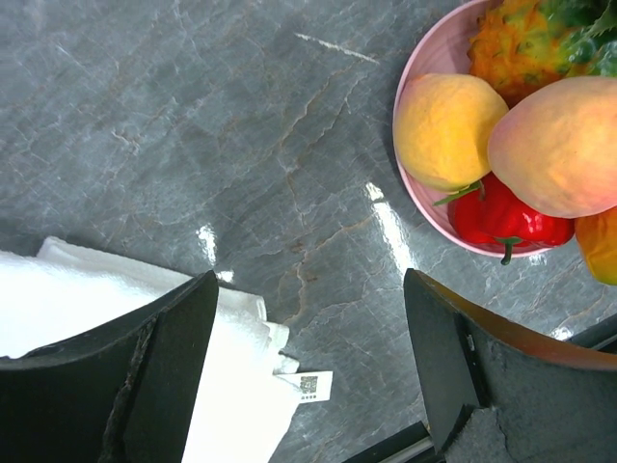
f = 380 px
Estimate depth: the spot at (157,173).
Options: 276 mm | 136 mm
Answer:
276 mm
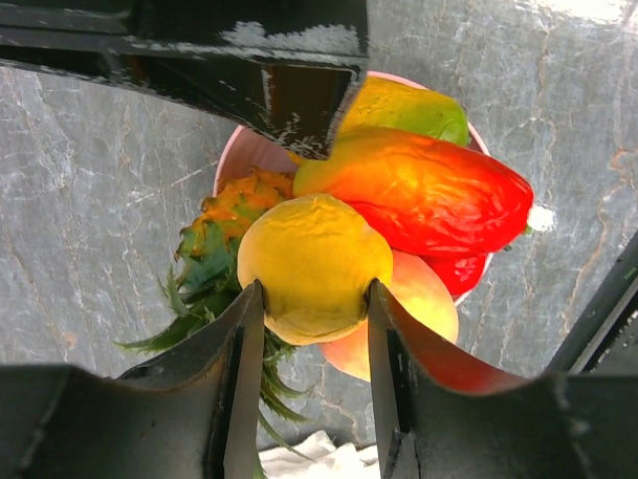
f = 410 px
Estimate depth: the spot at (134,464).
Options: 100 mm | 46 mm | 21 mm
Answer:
46 mm
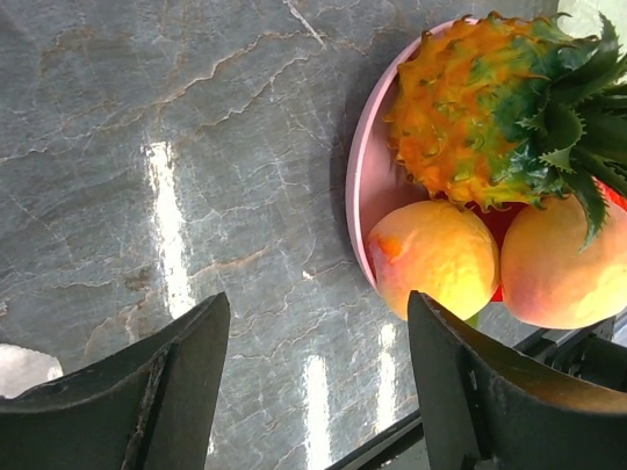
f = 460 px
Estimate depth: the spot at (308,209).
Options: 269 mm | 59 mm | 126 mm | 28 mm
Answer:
269 mm
